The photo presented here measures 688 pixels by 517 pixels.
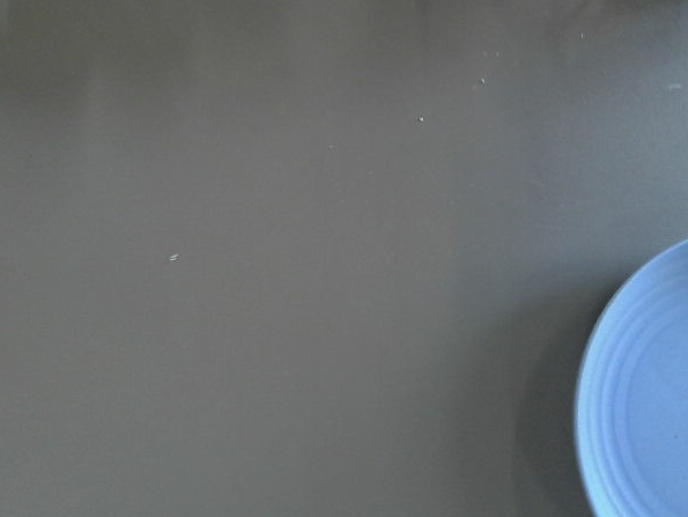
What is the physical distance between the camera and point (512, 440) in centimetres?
27.5

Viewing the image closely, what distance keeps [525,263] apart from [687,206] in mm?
106

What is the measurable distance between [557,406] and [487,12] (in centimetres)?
22.3

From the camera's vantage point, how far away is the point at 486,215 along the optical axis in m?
0.291

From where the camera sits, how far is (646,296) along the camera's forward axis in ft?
0.944

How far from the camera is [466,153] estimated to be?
29.5 cm

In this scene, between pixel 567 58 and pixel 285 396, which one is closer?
pixel 285 396

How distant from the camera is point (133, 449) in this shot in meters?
0.252

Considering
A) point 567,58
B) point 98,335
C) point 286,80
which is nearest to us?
point 98,335

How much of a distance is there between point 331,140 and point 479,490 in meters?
0.195

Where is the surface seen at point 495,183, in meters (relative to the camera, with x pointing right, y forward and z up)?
(0.083, 0.294, 0.041)

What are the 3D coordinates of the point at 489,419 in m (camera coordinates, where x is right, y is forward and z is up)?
(0.075, 0.275, -0.083)

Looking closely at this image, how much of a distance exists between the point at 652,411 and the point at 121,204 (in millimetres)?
297

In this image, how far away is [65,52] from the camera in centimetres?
27.7

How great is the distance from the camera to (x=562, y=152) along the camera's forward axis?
0.302 metres

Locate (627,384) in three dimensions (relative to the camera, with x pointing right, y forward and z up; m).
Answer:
(0.151, 0.284, -0.067)

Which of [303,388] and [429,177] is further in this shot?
[429,177]

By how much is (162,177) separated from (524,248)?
0.193 metres

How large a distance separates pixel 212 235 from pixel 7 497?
0.151 m

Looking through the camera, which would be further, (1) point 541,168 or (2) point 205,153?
(1) point 541,168

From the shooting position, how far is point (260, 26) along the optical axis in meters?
0.292

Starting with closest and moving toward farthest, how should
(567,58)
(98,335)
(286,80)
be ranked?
(98,335), (286,80), (567,58)

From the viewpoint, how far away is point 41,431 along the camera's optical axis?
248 mm
